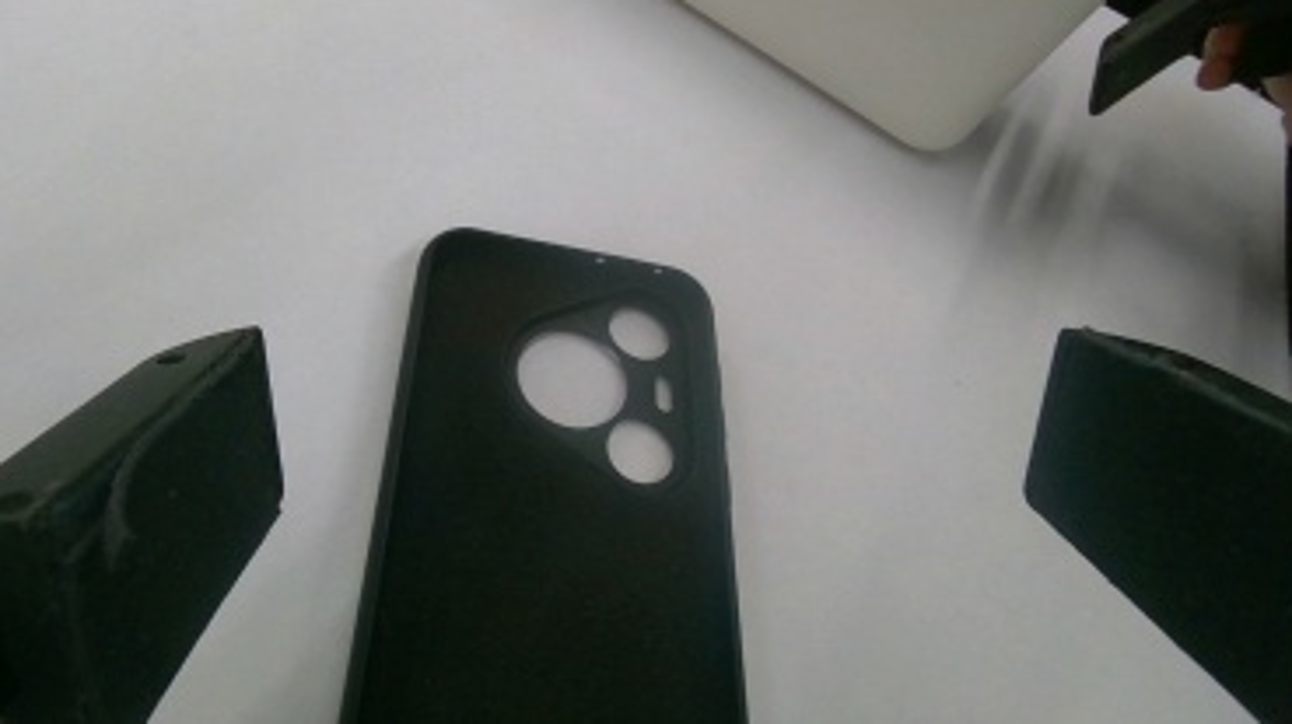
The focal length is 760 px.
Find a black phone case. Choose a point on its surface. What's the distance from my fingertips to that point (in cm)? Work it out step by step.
Where the fingertips would meet: at (640, 386), depth ≈ 11.2 cm
Black phone case: at (547, 631), depth ≈ 15.6 cm
Forward = object depth - fingertip depth = 15.6 - 11.2 = 4.4 cm
Right of the fingertips ≈ -1.5 cm
Down from the fingertips ≈ 5.3 cm
Total distance = sqrt(forward^2 + right^2 + down^2) = sqrt(4.4^2 + (-1.5)^2 + 5.3^2) = 7.0 cm
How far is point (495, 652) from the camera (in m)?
0.152
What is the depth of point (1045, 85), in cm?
35.4
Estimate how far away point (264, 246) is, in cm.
19.0
